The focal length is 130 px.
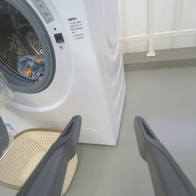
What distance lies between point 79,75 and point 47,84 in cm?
14.1

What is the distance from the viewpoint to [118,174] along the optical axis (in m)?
0.47

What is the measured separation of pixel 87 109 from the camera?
0.44m

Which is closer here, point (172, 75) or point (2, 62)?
point (2, 62)

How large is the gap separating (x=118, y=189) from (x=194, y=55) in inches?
38.71

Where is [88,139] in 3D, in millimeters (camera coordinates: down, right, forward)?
(168, -37, 549)

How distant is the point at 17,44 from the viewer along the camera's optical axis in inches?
24.58

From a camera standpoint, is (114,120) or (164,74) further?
(164,74)

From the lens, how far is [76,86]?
394 mm

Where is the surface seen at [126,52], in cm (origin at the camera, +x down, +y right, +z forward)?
(-38.9, 24.9, 112.2)

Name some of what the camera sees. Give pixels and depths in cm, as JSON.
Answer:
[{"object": "white railing", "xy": [151, 30], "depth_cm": 92.4}]

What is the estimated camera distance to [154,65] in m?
0.97

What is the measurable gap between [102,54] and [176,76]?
0.70 m

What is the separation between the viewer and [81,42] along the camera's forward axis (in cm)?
31.1

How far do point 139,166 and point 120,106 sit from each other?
0.26 m

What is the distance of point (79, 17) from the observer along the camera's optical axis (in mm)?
280

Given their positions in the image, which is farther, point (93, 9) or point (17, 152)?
point (17, 152)

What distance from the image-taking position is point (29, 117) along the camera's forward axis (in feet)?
1.85
